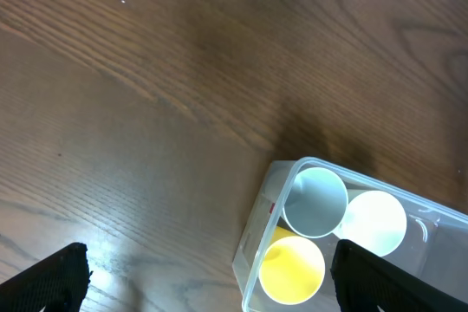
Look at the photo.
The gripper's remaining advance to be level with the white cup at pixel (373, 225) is 18.5 centimetres.
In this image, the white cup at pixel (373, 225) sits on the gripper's right.
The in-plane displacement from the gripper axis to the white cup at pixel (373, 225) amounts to 19.4 centimetres to the right and 14.3 centimetres down.
